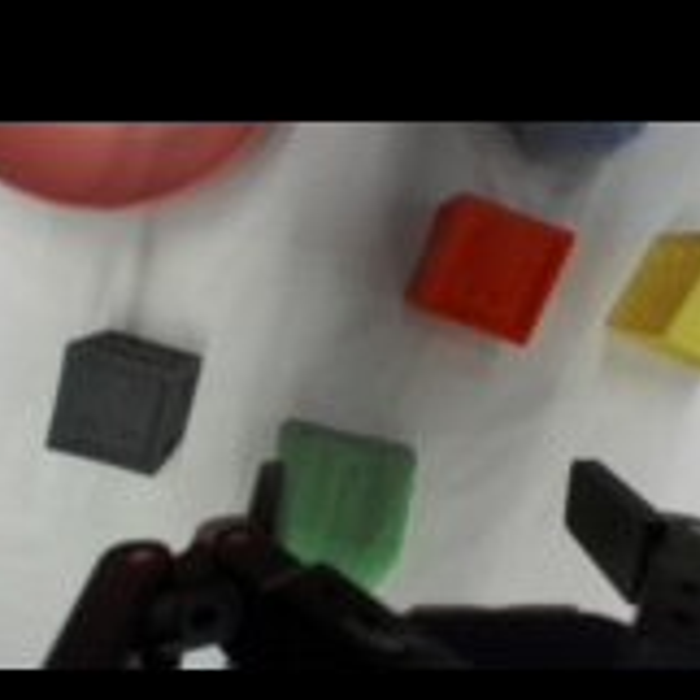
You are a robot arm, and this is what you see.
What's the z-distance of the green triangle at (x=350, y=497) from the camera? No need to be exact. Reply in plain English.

About 11 in from the camera.

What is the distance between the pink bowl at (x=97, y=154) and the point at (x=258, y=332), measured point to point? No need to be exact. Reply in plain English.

Close to 5 in.

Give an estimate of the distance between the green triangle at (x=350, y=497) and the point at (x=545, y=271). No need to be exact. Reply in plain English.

About 6 in apart.

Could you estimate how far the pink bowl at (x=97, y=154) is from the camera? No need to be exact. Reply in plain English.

I'd say 11 in.

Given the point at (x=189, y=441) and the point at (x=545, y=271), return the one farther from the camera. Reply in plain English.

The point at (x=189, y=441) sits farther back.

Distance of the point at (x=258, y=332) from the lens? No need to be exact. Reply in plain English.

I'd say 12 in.

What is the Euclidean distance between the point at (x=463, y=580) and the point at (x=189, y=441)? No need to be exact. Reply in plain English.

Estimated: 8 in.

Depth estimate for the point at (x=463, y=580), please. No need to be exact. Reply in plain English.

About 13 in.

